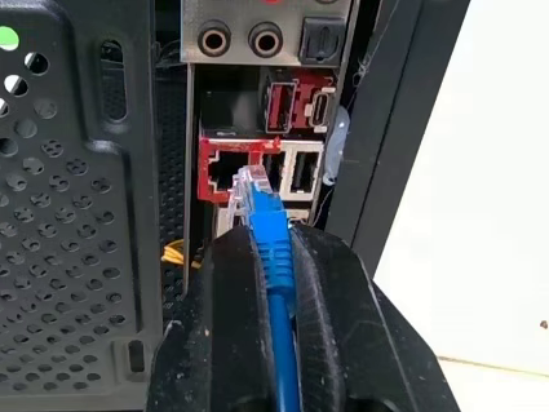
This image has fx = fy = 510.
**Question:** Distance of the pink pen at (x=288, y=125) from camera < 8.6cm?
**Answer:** I can't answer that: there isn't a pink pen in the photo.

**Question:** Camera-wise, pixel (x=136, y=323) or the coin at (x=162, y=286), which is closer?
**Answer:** I don't see any coin in this image.

